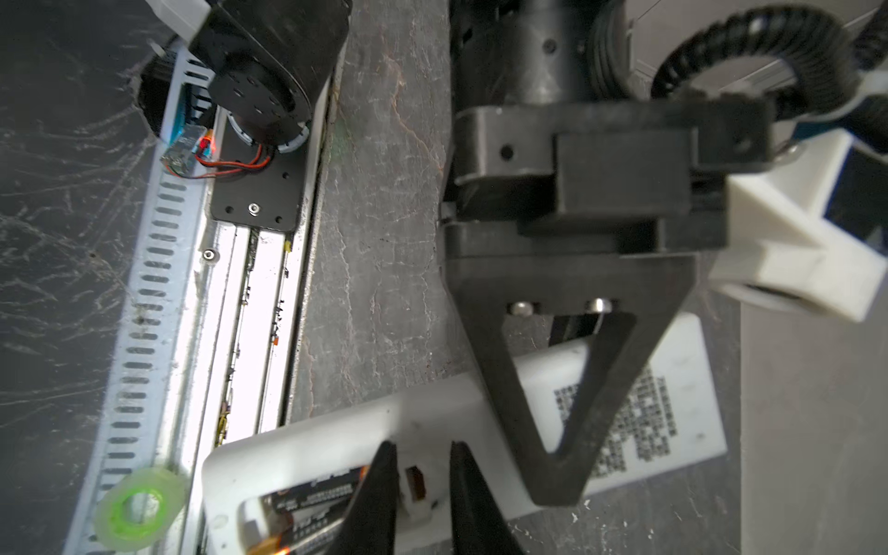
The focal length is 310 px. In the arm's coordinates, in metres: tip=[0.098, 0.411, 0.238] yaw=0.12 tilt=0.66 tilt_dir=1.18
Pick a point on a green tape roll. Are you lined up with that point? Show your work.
Green tape roll: at (121, 534)
Where the gripper would land, going straight down: (338, 356)
Offset right in the picture: about -0.153 m
Offset up in the picture: about -0.114 m
Picture right, in the arm's axes = (cos(yaw), sin(yaw)) = (cos(0.12), sin(0.12)) = (0.993, 0.120)
Picture up, in the arm's axes = (-sin(yaw), cos(yaw)) = (-0.120, 0.993)
Move = offset right * picture right + offset up * picture up = -0.153 * (0.993, 0.120) + (-0.114) * (-0.120, 0.993) = (-0.138, -0.132) m
New position = tip + move = (0.098, 0.411) + (-0.138, -0.132) = (-0.040, 0.279) m
Distance to move = sqrt((-0.138)^2 + (-0.132)^2) = 0.191 m
Lined up (within 0.02 m)? 0.191 >= 0.02, so no
